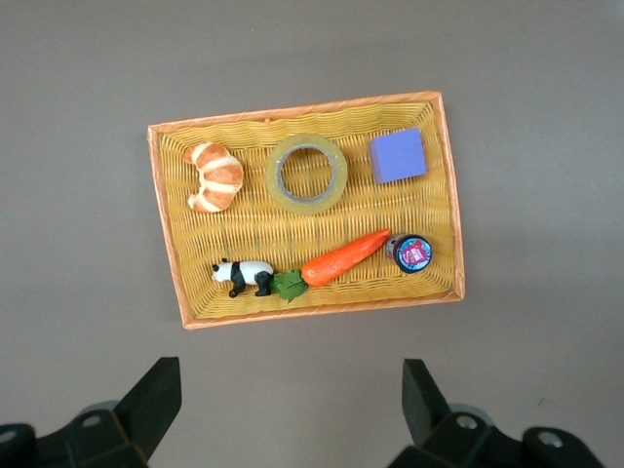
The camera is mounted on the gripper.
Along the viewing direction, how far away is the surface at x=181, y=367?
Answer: 591 mm
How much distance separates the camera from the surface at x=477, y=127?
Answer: 561 mm
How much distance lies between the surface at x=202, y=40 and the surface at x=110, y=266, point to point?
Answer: 370 mm
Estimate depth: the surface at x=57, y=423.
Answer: 599 mm
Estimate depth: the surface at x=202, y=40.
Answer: 554 mm
